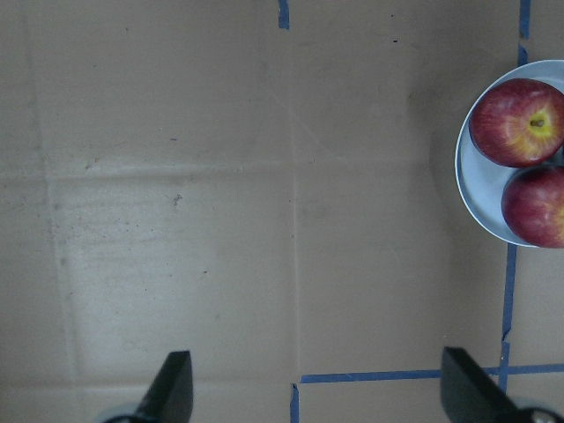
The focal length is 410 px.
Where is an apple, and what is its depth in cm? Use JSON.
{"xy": [515, 125], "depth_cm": 34.6}
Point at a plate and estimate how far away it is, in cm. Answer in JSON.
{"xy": [482, 180], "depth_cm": 41.7}
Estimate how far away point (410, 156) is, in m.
0.419
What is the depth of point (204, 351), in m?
0.453
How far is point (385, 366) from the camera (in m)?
0.460
